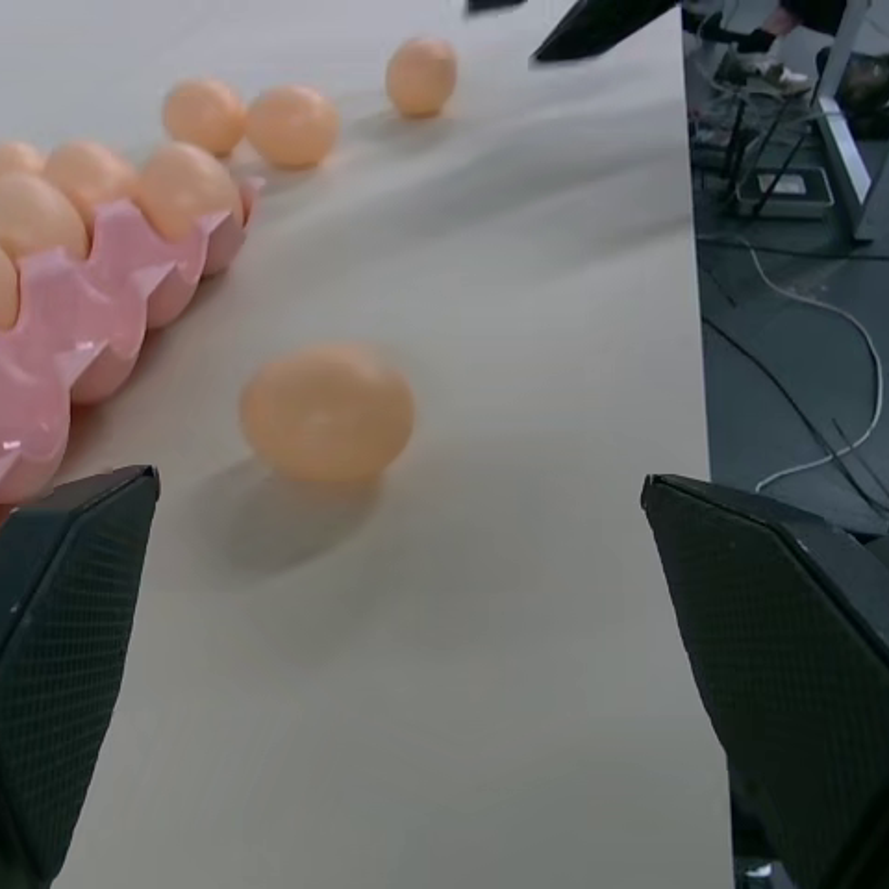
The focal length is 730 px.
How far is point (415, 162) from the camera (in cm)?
36.2
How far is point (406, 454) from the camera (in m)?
0.213
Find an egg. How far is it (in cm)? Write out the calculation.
Position in the image: (326, 412)
Edges: (239, 413), (413, 413)
Apparent size = 413 - 239 = 174 px
Actual size ~ 4.6 cm
Depth = focal length * actual size / apparent size = 730 * 4.6 / 174 = 19.3 cm
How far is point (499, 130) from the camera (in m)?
0.378
